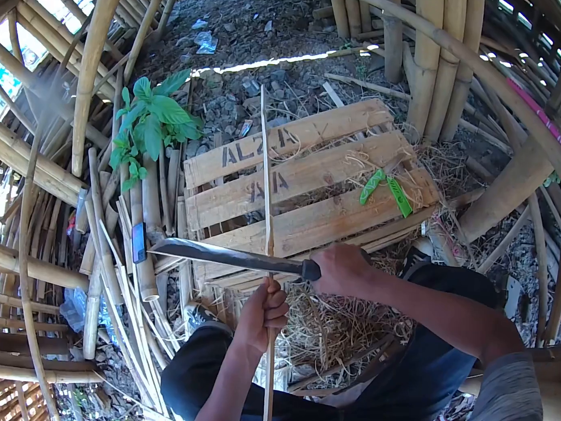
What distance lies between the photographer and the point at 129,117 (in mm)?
1036

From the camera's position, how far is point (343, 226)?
523 mm

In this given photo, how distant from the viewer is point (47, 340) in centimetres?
91.0

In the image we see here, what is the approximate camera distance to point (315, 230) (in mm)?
529

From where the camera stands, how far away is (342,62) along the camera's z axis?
127.8 centimetres

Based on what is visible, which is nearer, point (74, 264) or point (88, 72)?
point (88, 72)

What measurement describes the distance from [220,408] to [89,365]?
111.5cm

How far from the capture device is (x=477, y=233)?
2.133 ft

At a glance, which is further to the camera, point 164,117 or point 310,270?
point 164,117

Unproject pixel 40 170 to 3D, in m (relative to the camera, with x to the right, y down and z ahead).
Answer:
(-1.227, -0.227, 0.821)

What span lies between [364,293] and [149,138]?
1065mm

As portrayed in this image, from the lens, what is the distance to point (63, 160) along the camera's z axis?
1.089 m

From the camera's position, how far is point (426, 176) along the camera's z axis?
0.531 metres

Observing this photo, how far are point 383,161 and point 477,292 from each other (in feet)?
1.209

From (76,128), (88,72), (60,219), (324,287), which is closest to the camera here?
(324,287)

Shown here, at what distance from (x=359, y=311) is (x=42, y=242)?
1.776 meters

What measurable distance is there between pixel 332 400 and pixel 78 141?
4.381 feet

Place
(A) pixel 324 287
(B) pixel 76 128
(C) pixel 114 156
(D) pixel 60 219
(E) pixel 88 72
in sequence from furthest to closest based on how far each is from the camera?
(D) pixel 60 219 > (C) pixel 114 156 > (B) pixel 76 128 > (E) pixel 88 72 > (A) pixel 324 287

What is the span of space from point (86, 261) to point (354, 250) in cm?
118.4

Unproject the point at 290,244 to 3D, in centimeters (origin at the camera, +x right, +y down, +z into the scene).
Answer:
(2.2, 7.3, 53.3)

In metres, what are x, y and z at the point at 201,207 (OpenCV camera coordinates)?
(-0.194, -0.009, 0.595)

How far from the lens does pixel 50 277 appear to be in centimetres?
76.0

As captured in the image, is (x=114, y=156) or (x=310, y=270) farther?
(x=114, y=156)
